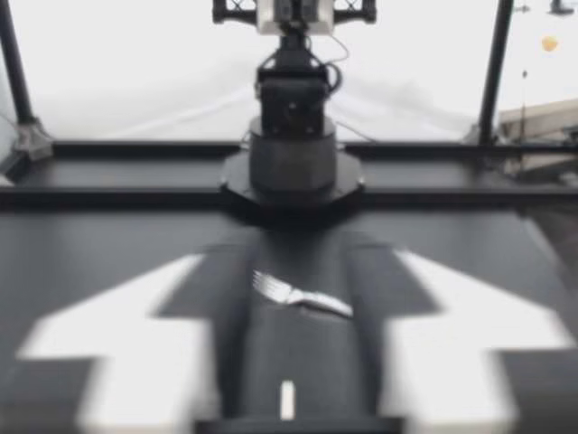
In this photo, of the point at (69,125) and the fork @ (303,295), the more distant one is the point at (69,125).
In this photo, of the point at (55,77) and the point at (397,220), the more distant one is the point at (55,77).
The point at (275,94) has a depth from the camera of 68.3 centimeters.
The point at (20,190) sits 77.3 centimeters from the camera.
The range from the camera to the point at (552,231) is 71.2 centimeters.
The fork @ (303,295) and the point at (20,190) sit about 43.5 centimeters from each other.
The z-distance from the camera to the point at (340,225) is 72.5 centimeters.
